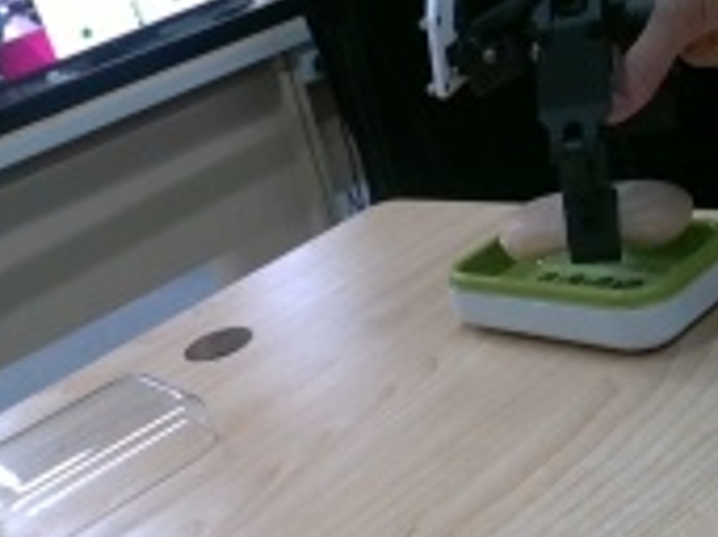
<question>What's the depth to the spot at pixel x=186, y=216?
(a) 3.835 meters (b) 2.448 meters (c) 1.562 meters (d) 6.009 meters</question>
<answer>c</answer>
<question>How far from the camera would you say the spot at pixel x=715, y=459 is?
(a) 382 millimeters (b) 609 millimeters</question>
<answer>a</answer>
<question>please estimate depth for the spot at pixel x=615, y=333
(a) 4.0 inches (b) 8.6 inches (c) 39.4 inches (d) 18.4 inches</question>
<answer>d</answer>
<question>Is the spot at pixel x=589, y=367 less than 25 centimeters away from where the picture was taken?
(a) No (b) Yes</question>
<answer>a</answer>
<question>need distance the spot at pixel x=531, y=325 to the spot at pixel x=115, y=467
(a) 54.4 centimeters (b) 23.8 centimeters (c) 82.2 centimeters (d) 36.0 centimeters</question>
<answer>b</answer>
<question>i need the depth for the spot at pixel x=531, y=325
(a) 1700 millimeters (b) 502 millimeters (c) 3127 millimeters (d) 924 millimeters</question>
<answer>b</answer>
